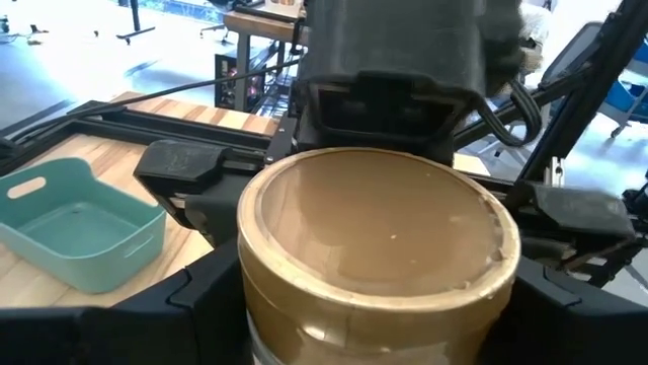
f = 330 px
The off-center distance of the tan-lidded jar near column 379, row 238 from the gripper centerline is 0.2 cm right.
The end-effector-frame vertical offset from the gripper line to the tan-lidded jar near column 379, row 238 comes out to 1.9 cm up.
